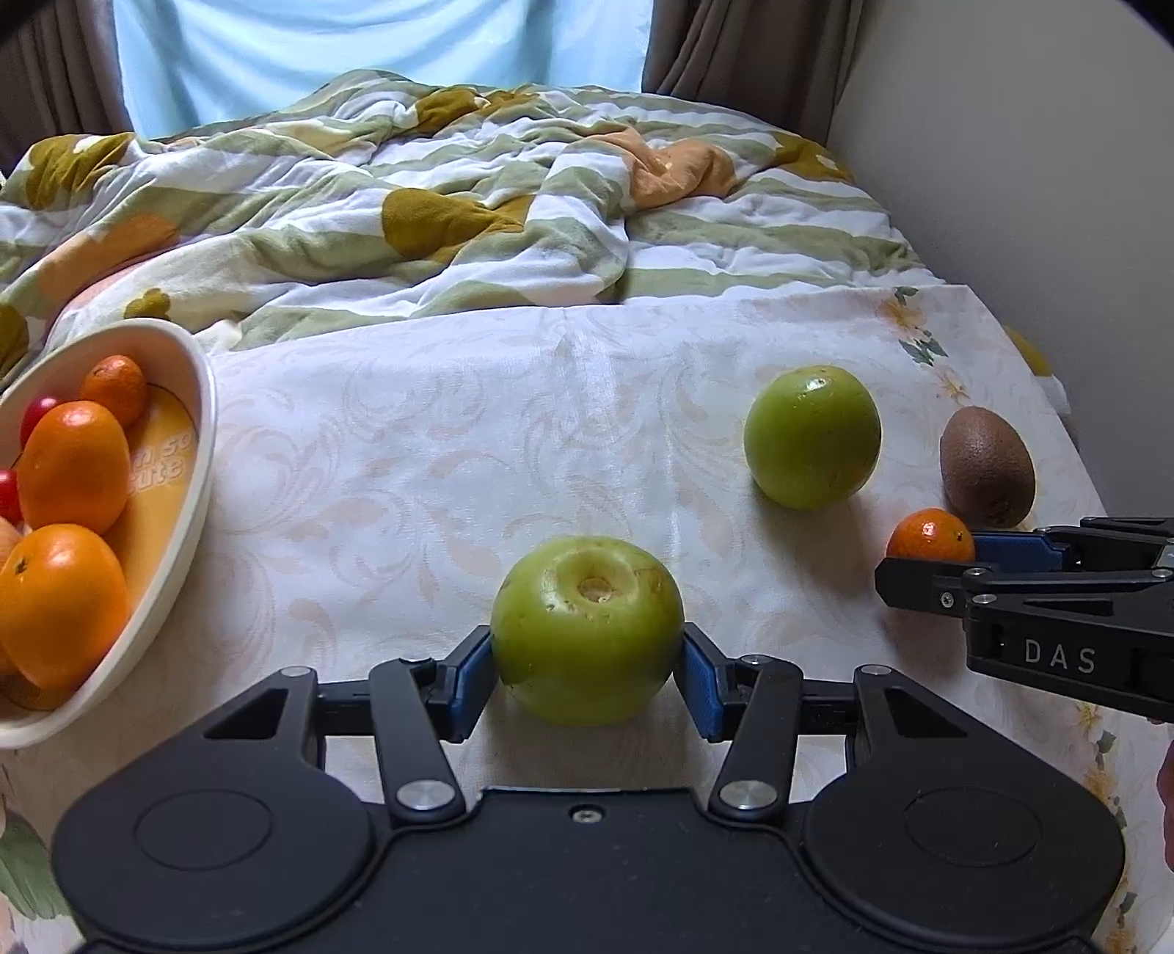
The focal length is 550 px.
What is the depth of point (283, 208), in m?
0.532
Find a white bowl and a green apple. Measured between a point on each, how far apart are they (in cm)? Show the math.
White bowl: pixel (188, 514), depth: about 13.6 cm
Green apple: pixel (588, 628), depth: about 11.6 cm
Difference in the image plane: about 12.5 cm
Depth difference = 13.6 - 11.6 = 2.0 cm
Straight-line distance = sqrt(difference in the image plane^2 + depth difference^2) = sqrt(12.5^2 + 2.0^2) = 12.7 cm
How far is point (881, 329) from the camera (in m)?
0.271
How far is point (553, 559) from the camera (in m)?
0.128
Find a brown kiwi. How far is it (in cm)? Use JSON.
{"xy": [987, 467], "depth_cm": 18.2}
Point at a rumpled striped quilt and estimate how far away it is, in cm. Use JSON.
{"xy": [441, 199], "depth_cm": 50.5}
